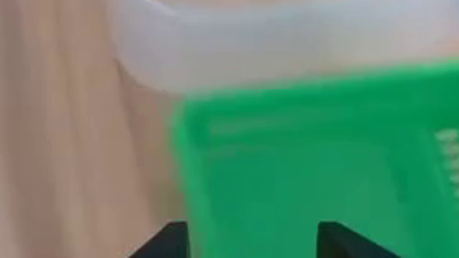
What depth does the camera see the green basket seen at (393,221) at in centimetres? Number only.

24.4

I'm wondering how far the spot at (97,34) is from the green basket seen at (393,221). (Unit: centimetres) Number only.

26.6

How far does the spot at (364,213) lie from the point of view of this shot in centimetres? Number only.

24.1

What is the depth value of the spot at (310,252) in centimetres? Number only.

22.8

Does the spot at (241,145) fall at a range of less than 29 cm from the camera?

yes

